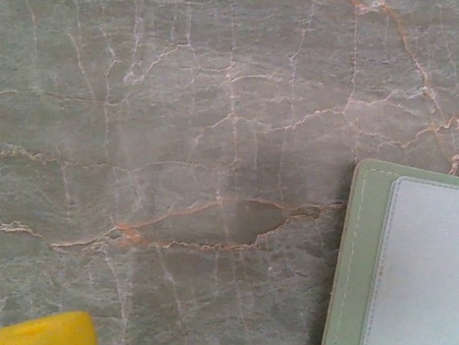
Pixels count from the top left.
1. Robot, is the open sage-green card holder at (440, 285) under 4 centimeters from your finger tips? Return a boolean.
False
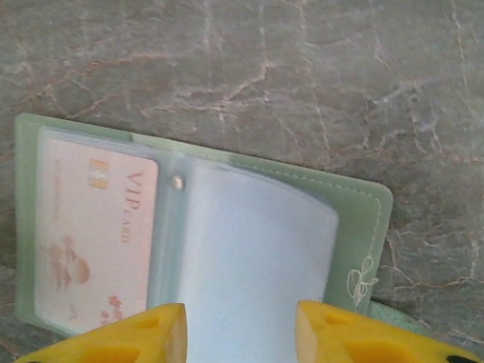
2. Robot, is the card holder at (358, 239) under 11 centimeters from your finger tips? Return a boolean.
True
